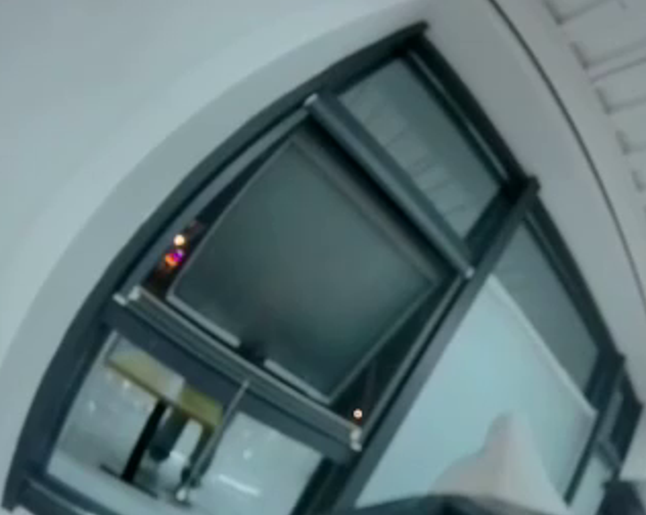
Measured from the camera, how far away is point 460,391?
1240 mm

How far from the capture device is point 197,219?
3.785 ft

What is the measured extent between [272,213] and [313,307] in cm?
37.9

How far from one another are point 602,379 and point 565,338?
26.92 inches

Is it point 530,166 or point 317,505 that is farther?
point 530,166

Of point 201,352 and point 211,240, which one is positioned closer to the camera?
point 201,352

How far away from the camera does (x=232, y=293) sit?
3.973ft

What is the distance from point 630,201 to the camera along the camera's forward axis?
113.5 centimetres

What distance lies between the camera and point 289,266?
1226 mm

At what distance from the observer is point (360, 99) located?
140.3cm

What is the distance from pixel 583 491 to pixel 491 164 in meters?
2.577

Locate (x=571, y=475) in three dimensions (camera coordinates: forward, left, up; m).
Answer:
(1.344, -1.706, -1.551)

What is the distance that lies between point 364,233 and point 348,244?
7.6 cm

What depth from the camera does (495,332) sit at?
1346mm

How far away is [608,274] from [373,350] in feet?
4.881

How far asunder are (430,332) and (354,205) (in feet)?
1.848

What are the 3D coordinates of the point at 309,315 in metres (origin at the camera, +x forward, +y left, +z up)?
(1.239, 0.057, -0.223)

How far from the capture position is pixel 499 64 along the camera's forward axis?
116.5cm

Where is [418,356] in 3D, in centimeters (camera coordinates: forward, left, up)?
(103.4, -32.7, -35.1)

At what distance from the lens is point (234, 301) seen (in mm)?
1213
